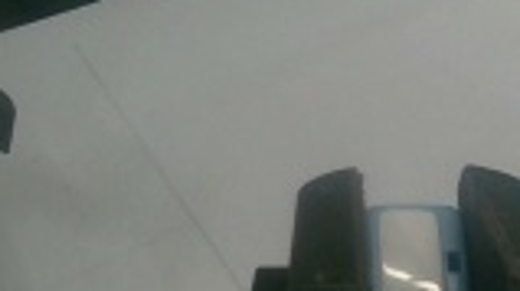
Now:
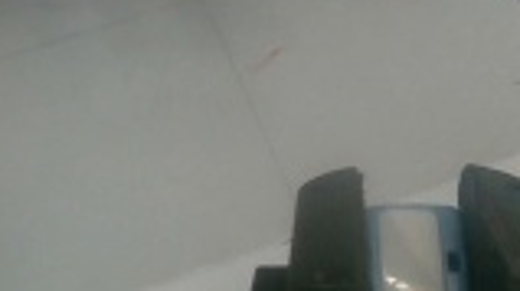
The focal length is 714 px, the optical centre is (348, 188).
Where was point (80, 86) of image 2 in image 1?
out of view
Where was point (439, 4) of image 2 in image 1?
out of view
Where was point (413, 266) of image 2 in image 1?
moved
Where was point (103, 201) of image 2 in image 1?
out of view
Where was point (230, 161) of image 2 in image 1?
out of view
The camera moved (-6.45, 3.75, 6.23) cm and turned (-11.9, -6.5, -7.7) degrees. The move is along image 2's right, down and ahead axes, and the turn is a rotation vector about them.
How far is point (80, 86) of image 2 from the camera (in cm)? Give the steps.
In image 1: out of view, so can't triangulate
Estimated depth ~ 21.8 cm
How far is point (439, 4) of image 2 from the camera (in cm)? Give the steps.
In image 1: out of view, so can't triangulate
Estimated depth ~ 22.8 cm
